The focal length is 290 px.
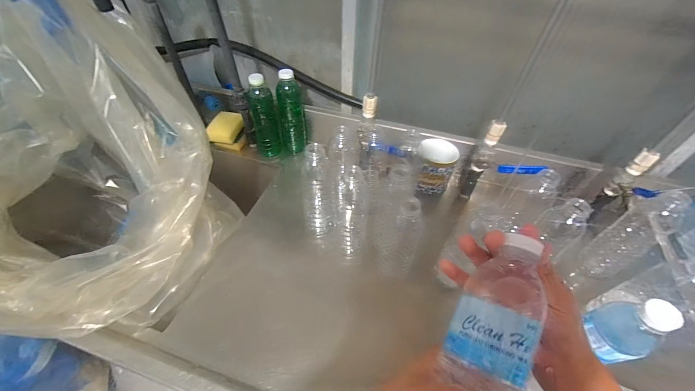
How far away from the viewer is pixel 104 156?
681 mm

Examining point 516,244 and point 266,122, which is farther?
point 266,122

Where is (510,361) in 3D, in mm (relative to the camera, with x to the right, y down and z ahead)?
(113, 115, 202)

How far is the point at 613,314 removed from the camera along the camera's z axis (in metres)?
0.360

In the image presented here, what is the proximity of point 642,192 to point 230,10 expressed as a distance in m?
0.968

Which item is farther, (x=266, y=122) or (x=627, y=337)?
(x=266, y=122)

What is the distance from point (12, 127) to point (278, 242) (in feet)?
1.653

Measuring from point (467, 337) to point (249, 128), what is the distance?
2.210 ft

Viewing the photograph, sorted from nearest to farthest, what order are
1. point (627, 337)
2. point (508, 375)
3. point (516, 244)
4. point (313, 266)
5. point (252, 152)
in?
point (508, 375) < point (516, 244) < point (627, 337) < point (313, 266) < point (252, 152)

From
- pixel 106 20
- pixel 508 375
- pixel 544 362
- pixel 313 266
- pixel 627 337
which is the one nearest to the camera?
pixel 508 375

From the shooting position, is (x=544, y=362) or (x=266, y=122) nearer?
(x=544, y=362)

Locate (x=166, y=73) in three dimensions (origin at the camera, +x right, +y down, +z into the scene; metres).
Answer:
(-0.296, -0.199, 0.478)

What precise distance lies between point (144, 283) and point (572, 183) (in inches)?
34.12

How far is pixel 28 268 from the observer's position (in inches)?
20.24

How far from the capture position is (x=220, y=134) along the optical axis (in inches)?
28.96

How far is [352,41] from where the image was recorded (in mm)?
671

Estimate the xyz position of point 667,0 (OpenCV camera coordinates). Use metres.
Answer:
(0.682, -0.415, 0.622)

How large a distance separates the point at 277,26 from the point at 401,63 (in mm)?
331

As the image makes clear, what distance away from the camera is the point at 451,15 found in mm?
714

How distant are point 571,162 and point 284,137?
659mm

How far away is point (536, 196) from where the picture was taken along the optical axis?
0.475m

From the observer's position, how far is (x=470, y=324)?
0.222 meters

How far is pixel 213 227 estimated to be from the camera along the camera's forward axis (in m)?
0.549
